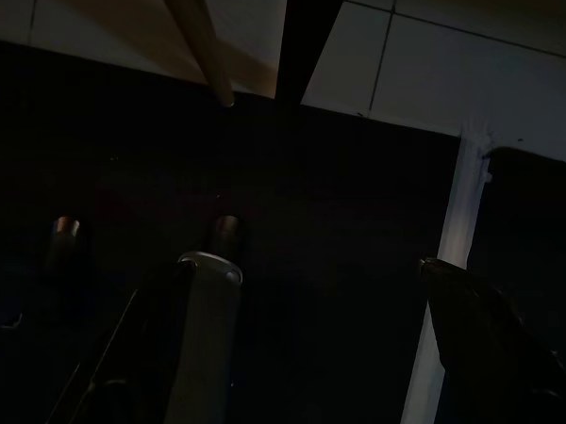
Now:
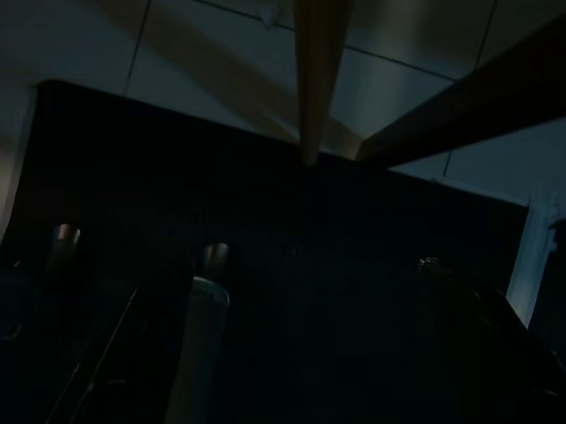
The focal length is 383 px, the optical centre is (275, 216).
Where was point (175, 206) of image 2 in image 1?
[92, 157]
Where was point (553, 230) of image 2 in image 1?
[487, 160]
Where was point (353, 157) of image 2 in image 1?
[272, 95]
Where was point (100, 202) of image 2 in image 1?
[14, 157]
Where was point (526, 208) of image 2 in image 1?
[459, 139]
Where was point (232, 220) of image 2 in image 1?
[151, 167]
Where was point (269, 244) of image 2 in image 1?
[191, 190]
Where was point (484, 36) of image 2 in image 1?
out of view
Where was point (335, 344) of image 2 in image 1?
[267, 289]
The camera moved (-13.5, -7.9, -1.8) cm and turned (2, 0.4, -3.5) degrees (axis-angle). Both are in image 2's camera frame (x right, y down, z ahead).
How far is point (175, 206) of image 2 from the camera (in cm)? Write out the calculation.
Same point in image 1: (92, 157)
Lens distortion: small
With the camera's turn undone = (92, 157) rotated by (-2, -0.4, 3.5) degrees = (93, 159)
Disparity in x = 93 − 175 = -82 px
Pixels from centre = 93 − 275 = -182 px
Depth = (focal length × move right − pixels from centre × move ahead) / disparity = (383 × (-13.5) − (-182) × (-1.8)) / (-82) = (-5170.5 − 327.6) / (-82) = -5498.1 / (-82) = 67.1 cm
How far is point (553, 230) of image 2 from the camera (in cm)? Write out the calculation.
Same point in image 1: (487, 160)
Lens distortion: small
With the camera's turn undone = (487, 160) rotated by (-2, -0.4, 3.5) degrees = (485, 187)
Disparity in x = 485 − 553 = -68 px
Pixels from centre = 485 − 275 = 210 px
Depth = (focal length × move right − pixels from centre × move ahead) / disparity = (383 × (-13.5) − 210 × (-1.8)) / (-68) = (-5170.5 − (-378)) / (-68) = -4792.5 / (-68) = 70.5 cm
